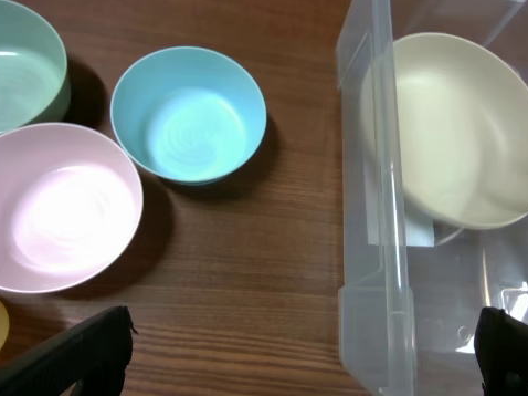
Robot, is the pale pink bowl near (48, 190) under 69 centimeters from your finger tips?

yes

